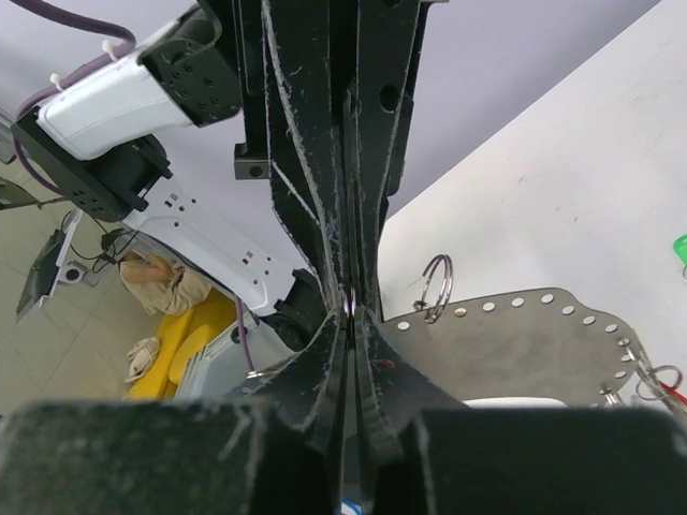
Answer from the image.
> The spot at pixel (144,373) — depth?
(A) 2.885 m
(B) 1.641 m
(A)
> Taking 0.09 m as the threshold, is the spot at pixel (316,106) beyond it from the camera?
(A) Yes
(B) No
(A)
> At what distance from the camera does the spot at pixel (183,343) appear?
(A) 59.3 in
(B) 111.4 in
(B)
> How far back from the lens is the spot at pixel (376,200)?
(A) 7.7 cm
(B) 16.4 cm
(B)
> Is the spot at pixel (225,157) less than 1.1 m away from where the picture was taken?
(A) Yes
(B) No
(A)
